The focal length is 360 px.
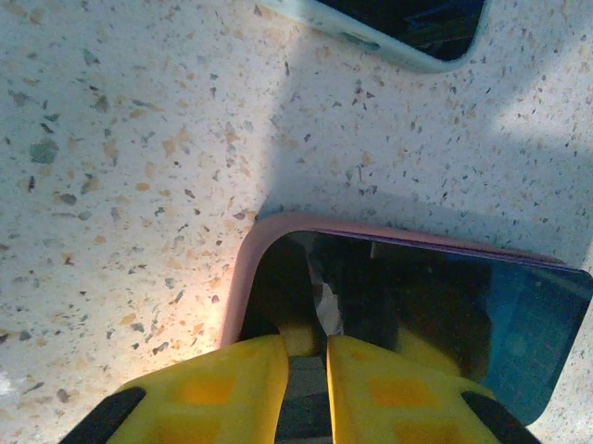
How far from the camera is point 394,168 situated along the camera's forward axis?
0.110m

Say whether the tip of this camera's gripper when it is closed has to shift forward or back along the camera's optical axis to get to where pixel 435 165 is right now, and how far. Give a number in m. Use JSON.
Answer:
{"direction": "forward", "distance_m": 0.024}

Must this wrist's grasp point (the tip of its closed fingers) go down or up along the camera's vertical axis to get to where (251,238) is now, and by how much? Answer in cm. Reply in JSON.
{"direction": "up", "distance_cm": 3.0}

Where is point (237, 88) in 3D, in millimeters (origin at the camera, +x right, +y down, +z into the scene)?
(-14, -31, 83)

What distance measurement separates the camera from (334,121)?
9.7 cm

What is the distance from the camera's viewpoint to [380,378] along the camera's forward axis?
6.8cm

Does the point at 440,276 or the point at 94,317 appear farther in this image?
the point at 440,276

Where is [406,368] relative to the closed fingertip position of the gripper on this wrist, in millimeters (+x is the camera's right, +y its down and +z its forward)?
(20, -5, -22)

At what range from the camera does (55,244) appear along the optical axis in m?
0.074

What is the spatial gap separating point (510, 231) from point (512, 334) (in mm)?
40

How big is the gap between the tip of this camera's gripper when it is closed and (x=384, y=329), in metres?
0.028

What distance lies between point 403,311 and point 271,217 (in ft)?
0.165

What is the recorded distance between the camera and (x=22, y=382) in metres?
0.077

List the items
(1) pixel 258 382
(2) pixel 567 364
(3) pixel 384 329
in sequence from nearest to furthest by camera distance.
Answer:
1. (1) pixel 258 382
2. (3) pixel 384 329
3. (2) pixel 567 364

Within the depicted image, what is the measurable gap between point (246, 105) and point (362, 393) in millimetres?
66

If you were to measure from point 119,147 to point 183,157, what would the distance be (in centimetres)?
1.3

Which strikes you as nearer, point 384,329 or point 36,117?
point 36,117

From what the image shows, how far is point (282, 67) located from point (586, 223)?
169mm

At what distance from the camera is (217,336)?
0.312ft

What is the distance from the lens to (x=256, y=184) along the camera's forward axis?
91mm

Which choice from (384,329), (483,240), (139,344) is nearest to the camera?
(139,344)

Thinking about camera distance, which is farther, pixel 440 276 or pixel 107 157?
pixel 440 276

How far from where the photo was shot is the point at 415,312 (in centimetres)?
11.0

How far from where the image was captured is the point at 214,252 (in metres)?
0.090

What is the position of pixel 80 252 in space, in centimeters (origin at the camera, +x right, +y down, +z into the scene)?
(-4.6, 0.7, 7.6)

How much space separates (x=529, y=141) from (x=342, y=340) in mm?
112

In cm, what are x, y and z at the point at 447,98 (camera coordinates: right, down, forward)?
(4.7, -3.9, 11.3)
